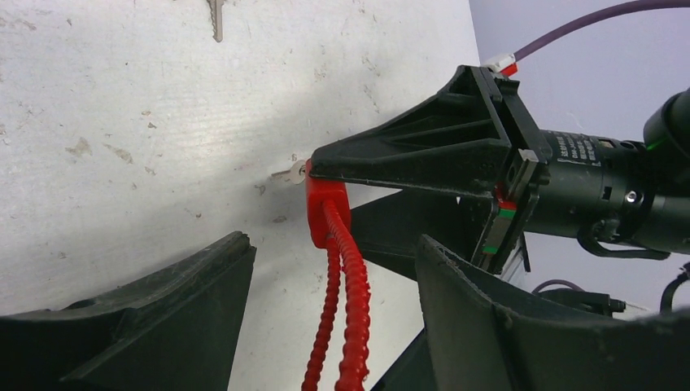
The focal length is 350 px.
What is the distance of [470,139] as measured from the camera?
6.18 inches

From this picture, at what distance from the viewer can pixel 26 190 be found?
13.4 centimetres

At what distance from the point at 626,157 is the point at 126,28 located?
0.822ft

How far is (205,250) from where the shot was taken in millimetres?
118

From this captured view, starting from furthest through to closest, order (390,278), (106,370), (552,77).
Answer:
(552,77), (390,278), (106,370)

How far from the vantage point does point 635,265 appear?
0.58m

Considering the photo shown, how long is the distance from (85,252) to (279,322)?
0.12 metres

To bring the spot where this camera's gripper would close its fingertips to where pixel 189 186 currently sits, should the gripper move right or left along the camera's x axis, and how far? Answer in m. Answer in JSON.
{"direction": "left", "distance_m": 0.075}

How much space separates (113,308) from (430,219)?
6.07 inches

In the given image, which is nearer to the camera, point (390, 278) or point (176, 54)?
point (176, 54)

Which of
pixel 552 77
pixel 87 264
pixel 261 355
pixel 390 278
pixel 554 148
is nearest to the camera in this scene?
pixel 87 264

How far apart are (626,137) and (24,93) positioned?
702mm

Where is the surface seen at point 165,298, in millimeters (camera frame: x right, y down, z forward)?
(-40, 22, 80)

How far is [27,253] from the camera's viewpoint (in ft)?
0.43

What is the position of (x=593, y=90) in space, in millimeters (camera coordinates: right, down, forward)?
(400, -174, 556)

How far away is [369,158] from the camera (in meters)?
0.15

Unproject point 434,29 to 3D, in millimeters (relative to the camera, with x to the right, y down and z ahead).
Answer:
(120, -223, 460)

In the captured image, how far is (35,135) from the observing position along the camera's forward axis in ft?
0.45

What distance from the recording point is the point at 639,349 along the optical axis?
1.50 inches

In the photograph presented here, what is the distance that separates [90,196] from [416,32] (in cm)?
38.3

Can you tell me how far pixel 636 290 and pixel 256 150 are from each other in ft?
2.23

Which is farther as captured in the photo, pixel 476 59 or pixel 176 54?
pixel 476 59

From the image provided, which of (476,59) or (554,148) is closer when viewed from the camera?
(554,148)

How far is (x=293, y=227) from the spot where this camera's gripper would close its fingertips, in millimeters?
92

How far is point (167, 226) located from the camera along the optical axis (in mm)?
173

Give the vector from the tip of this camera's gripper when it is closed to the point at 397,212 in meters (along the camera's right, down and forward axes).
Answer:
(0.035, -0.010, 0.044)

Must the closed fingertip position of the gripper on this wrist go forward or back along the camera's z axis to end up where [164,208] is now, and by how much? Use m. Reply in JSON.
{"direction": "forward", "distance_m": 0.024}
